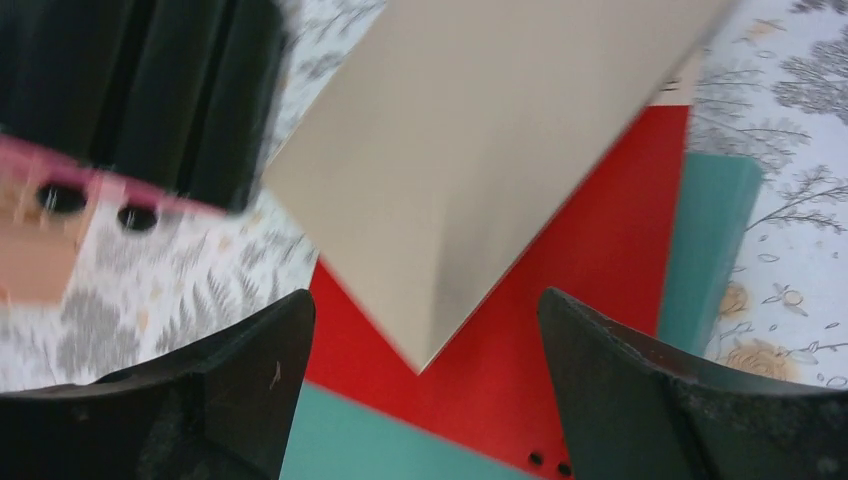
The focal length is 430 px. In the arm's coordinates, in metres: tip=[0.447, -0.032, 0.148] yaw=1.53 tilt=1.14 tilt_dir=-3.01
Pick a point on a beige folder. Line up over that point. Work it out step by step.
Beige folder: at (475, 105)
Where the gripper would land: (499, 319)
Offset right in the picture ≈ -0.008 m
Offset up in the picture ≈ 0.137 m
Picture right, in the arm's axes = (cos(yaw), sin(yaw)) = (cos(1.53), sin(1.53)) = (0.041, 0.999)
Picture up, in the arm's axes = (-sin(yaw), cos(yaw)) = (-0.999, 0.041)
Move = offset right * picture right + offset up * picture up = -0.008 * (0.041, 0.999) + 0.137 * (-0.999, 0.041) = (-0.137, -0.002) m
Target = tip + move = (0.447, -0.032) + (-0.137, -0.002) = (0.310, -0.034) m
Distance to move = sqrt((-0.137)^2 + (-0.002)^2) = 0.137 m
Lined up already (within 0.02 m)? 0.137 >= 0.02, so no
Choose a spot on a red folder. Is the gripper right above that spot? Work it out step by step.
Red folder: at (478, 399)
Where the gripper would land: (499, 319)
Offset right in the picture ≈ -0.014 m
Offset up in the picture ≈ -0.046 m
Picture right, in the arm's axes = (cos(yaw), sin(yaw)) = (cos(1.53), sin(1.53)) = (0.041, 0.999)
Picture up, in the arm's axes = (-sin(yaw), cos(yaw)) = (-0.999, 0.041)
Move = offset right * picture right + offset up * picture up = -0.014 * (0.041, 0.999) + (-0.046) * (-0.999, 0.041) = (0.045, -0.016) m
Target = tip + move = (0.447, -0.032) + (0.045, -0.016) = (0.492, -0.048) m
Distance to move = sqrt(0.045^2 + (-0.016)^2) = 0.048 m
Lined up (within 0.02 m)? 0.048 >= 0.02, so no
